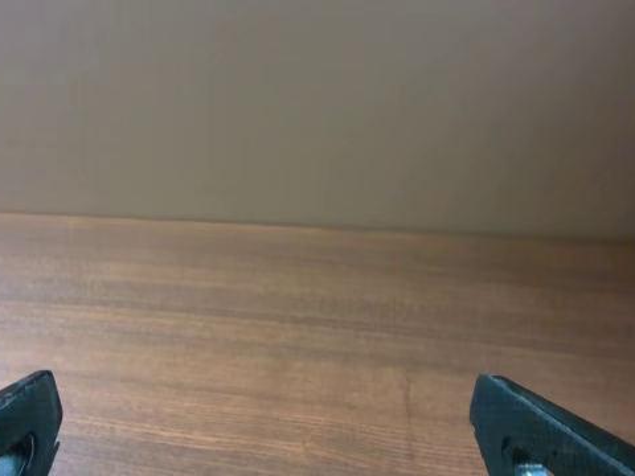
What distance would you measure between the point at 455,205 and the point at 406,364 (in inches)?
11.98

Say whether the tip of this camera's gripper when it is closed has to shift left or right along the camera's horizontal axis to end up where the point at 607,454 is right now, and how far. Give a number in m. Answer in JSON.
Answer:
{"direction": "right", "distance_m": 0.051}

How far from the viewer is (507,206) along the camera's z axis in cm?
61.8

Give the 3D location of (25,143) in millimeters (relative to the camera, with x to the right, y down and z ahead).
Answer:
(-429, -139, 588)

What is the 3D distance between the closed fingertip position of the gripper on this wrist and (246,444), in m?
0.235

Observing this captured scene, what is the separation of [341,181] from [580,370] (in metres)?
0.347

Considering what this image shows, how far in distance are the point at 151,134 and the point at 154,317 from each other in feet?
0.931

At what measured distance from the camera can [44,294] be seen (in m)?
0.445

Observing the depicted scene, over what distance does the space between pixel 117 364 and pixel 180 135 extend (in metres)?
0.336

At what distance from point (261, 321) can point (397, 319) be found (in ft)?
0.451

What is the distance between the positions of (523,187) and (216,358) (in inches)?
18.35

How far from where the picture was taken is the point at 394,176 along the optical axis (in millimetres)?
601

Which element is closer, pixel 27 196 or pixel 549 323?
pixel 549 323

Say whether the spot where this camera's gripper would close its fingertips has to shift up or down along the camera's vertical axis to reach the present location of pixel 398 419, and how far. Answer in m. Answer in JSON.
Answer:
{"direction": "down", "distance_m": 0.102}

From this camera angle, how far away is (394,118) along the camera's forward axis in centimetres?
56.4

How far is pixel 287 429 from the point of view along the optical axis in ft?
1.025

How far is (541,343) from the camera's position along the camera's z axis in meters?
0.423

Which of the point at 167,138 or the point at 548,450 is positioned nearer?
the point at 548,450

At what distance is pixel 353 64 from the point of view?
53.3cm

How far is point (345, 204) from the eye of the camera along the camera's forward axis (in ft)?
2.038

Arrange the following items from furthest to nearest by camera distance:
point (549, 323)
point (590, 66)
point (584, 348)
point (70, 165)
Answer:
point (70, 165), point (590, 66), point (549, 323), point (584, 348)

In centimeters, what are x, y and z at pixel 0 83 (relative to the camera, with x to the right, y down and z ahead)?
(-43.9, -21.4, 54.9)

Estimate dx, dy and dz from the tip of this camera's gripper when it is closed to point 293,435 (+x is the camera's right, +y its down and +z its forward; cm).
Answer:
(-0.8, 10.8, 21.4)

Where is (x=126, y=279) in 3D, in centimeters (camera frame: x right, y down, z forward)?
(-22.3, 4.9, 48.2)

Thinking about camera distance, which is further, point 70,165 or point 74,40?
point 70,165

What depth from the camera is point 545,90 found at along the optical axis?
54.6cm

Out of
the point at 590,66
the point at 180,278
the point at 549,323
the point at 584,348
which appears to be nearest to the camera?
the point at 584,348
